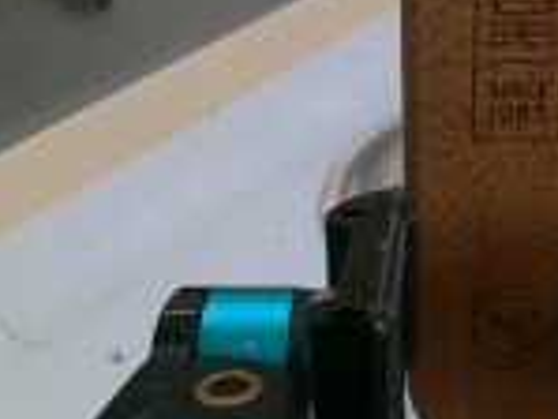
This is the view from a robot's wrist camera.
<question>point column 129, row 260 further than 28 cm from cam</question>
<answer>Yes</answer>
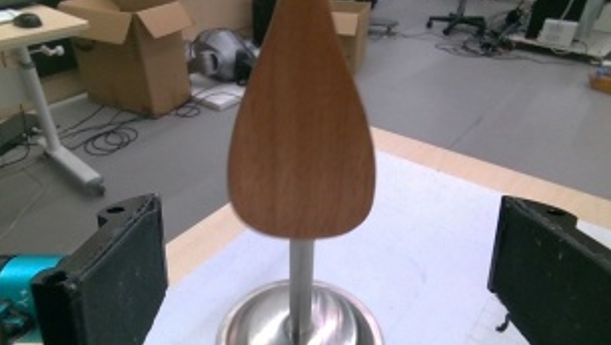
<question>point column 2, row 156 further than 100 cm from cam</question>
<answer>Yes</answer>
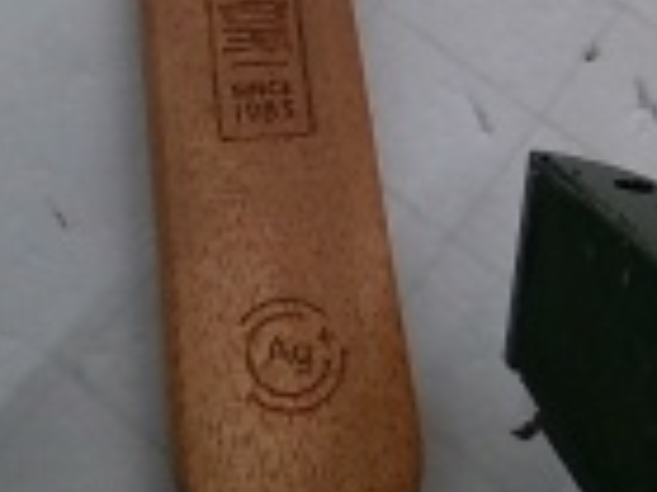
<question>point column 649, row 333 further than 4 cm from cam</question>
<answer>Yes</answer>
